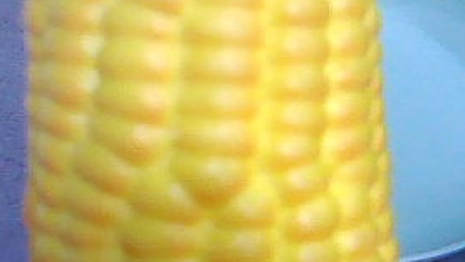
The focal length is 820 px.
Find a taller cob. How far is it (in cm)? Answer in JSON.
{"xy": [214, 251], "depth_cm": 8.6}
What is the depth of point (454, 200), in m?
0.421
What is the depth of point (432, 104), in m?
0.464
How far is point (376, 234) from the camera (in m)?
0.095
